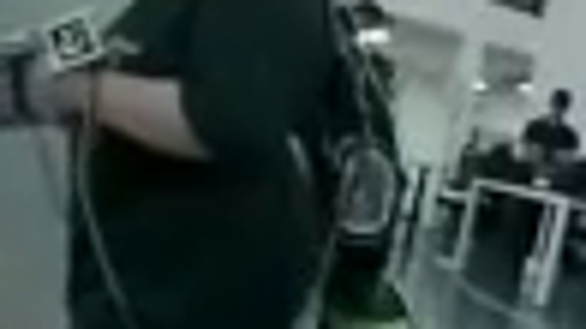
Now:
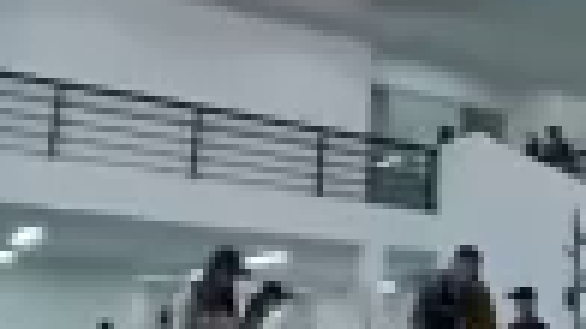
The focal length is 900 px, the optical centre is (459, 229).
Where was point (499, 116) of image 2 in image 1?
out of view
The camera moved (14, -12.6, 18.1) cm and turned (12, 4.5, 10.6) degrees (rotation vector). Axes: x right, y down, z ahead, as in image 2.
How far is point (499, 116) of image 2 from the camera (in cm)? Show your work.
In image 1: out of view, so can't triangulate
Depth by eye ≈ 584.0 cm
